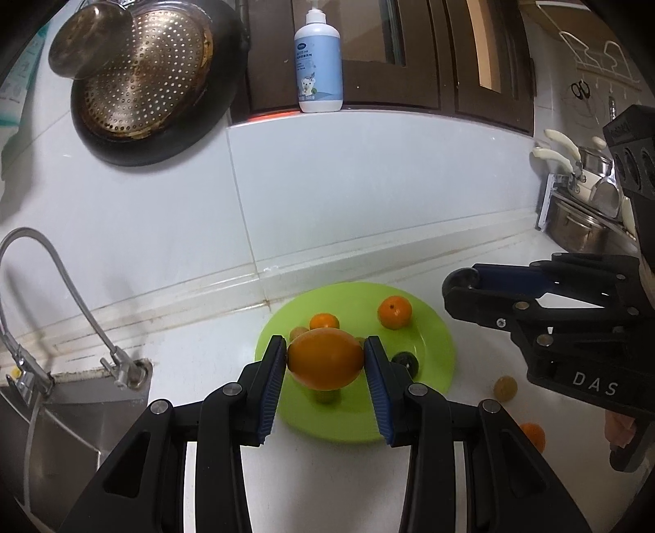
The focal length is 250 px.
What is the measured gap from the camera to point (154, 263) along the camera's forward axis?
288mm

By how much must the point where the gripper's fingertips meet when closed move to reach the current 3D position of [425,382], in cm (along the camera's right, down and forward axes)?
(10.1, 6.9, 9.0)

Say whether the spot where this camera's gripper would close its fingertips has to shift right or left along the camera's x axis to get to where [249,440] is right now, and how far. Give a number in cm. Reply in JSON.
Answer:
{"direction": "left", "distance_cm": 2.3}

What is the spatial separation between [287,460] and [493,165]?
0.565 m

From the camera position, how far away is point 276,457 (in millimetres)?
182

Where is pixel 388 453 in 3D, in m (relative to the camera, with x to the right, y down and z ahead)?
(0.057, 0.154, 0.178)

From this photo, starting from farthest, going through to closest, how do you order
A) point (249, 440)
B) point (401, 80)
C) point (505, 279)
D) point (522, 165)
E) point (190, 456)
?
point (522, 165), point (401, 80), point (190, 456), point (505, 279), point (249, 440)

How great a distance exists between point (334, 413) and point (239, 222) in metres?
0.246

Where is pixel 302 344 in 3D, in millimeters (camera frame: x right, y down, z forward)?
(-10, 29, 109)

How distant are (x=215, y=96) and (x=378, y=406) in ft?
0.944

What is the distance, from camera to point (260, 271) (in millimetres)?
350

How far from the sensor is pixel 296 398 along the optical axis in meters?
0.221

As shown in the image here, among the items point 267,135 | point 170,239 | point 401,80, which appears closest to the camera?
point 267,135

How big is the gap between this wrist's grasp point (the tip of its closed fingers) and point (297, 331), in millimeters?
150

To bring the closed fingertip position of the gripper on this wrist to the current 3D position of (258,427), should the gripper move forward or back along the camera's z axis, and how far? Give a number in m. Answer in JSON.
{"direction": "back", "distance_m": 0.065}

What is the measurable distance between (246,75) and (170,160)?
0.160 metres

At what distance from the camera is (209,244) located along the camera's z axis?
0.998 ft

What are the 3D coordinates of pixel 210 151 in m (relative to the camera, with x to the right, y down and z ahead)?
(-0.132, -0.146, 0.243)

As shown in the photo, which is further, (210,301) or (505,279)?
(210,301)

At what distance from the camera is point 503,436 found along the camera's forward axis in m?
0.049

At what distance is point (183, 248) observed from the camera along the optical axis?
0.294 m

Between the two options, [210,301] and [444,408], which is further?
[210,301]

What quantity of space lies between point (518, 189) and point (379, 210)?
0.397 metres

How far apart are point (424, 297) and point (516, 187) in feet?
1.280

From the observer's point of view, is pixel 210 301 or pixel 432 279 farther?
pixel 432 279

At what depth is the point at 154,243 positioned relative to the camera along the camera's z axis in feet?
0.901

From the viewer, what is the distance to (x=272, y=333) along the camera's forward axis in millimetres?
286
